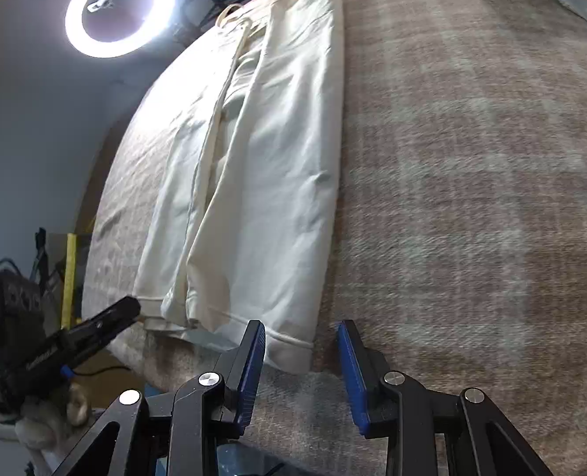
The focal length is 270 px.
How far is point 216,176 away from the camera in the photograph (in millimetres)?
188

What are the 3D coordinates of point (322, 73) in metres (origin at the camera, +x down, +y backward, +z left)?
(-0.110, -0.156, -0.018)

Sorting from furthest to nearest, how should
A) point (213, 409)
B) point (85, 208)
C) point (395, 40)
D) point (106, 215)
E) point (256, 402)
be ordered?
point (85, 208) > point (106, 215) > point (395, 40) > point (256, 402) > point (213, 409)

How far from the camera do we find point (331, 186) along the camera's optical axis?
0.433 feet

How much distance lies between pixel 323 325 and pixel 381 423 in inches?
2.65

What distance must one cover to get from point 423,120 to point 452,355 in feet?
0.389

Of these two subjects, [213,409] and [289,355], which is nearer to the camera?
[213,409]

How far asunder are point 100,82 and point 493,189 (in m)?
2.406

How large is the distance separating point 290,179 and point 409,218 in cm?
6.5

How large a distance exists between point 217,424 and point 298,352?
0.056 m

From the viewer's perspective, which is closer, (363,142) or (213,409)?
(213,409)

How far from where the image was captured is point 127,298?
178mm

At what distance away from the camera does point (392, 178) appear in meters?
0.127

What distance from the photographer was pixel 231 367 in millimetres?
83

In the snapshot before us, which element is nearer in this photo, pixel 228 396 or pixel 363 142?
pixel 228 396

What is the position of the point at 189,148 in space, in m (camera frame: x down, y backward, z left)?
(-0.085, -0.234, 0.098)

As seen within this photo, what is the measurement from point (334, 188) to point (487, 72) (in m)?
0.126

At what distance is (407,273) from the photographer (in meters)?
0.110

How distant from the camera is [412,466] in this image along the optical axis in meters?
0.039

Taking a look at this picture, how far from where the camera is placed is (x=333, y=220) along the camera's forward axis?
0.424 ft

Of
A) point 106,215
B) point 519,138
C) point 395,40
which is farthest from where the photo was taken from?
point 106,215

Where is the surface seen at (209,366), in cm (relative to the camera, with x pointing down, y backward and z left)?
(8.2, -15.5, 5.5)

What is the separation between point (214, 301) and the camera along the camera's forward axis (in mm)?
146
